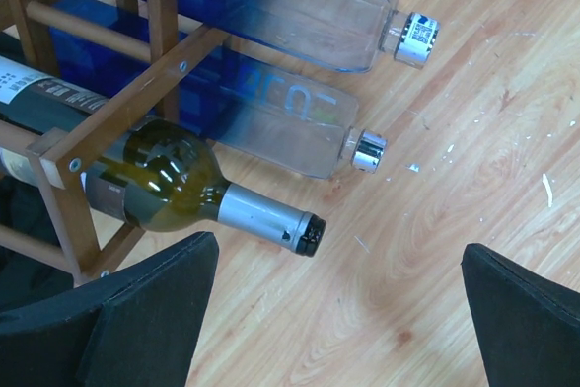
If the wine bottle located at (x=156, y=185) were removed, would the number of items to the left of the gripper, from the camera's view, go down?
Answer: yes
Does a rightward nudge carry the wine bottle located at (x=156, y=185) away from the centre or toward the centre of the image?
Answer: toward the centre
